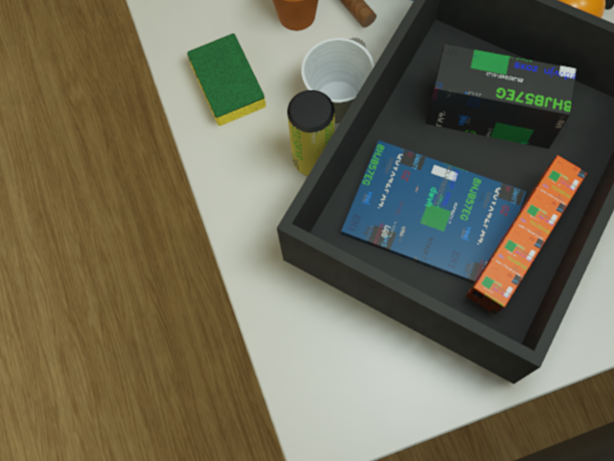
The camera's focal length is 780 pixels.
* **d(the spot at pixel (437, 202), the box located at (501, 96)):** 14.5 cm
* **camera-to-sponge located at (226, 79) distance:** 99.0 cm
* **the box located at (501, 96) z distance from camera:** 89.6 cm
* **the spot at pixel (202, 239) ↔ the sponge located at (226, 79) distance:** 89.5 cm
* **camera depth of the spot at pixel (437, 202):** 94.3 cm
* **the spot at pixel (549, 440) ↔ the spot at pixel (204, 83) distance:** 113.5 cm
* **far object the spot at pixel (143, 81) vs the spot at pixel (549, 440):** the spot at pixel (143, 81)
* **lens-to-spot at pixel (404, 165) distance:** 96.0 cm
